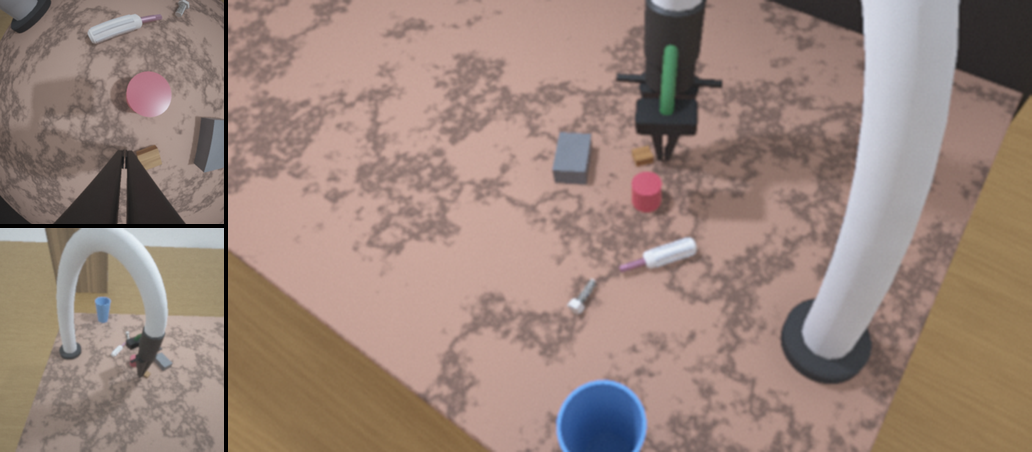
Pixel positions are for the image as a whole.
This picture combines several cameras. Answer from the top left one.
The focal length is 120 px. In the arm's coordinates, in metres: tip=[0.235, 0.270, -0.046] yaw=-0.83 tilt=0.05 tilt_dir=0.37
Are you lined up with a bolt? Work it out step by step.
Bolt: at (182, 7)
Where the gripper would land: (124, 152)
Offset right in the picture ≈ 0.075 m
Offset up in the picture ≈ 0.202 m
Picture right, in the arm's axes = (cos(yaw), sin(yaw)) = (cos(-0.83), sin(-0.83)) = (0.675, -0.738)
Picture up, in the arm's axes = (-sin(yaw), cos(yaw)) = (0.738, 0.675)
Move = offset right · picture right + offset up · picture up = 0.075 · (0.675, -0.738) + 0.202 · (0.738, 0.675) = (0.200, 0.081) m
Goal = tip + move = (0.235, 0.270) + (0.200, 0.081) = (0.435, 0.351) m
Length of the move = √(0.200² + 0.081²) = 0.216 m
Lined up (within 0.02 m)? 0.216 ≥ 0.02, so no
